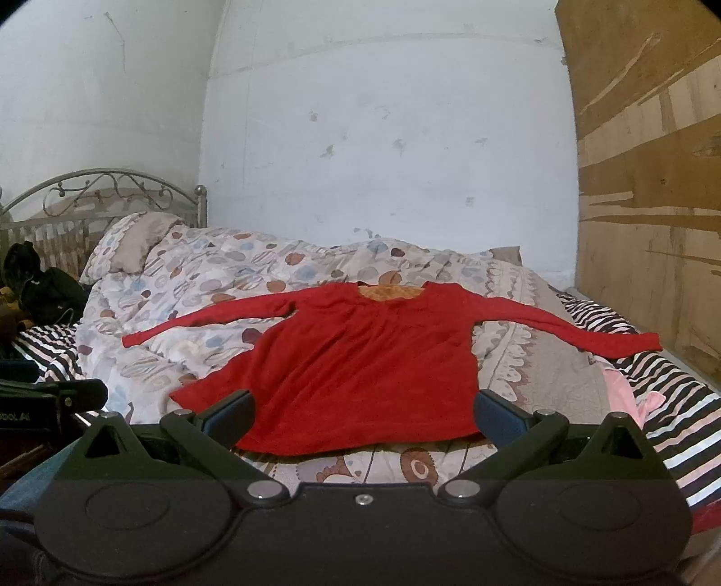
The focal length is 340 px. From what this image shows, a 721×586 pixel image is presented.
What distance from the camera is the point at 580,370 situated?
16.16 inches

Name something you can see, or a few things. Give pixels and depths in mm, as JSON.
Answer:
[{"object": "sleeve cuff", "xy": [649, 344], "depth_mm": 477}]

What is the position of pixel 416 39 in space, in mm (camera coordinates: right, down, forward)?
(308, -1568, 1465)

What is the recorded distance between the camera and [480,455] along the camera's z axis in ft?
0.90

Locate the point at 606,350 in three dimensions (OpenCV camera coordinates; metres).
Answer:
(0.479, 0.079, 0.534)

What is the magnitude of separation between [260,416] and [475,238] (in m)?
1.58

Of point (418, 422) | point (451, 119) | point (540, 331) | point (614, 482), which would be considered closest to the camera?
point (614, 482)

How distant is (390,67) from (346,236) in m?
1.05

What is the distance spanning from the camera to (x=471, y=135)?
154.5cm

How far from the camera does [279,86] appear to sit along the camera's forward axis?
5.761 ft

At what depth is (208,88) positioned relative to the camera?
1.89 m

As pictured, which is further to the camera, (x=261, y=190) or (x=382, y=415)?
(x=261, y=190)

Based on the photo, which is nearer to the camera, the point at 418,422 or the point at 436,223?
the point at 418,422

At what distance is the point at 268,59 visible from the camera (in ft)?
5.67

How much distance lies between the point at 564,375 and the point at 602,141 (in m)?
1.31

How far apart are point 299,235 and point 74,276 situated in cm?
130.9

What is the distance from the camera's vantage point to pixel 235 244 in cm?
109.2

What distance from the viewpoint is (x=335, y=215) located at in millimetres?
1860
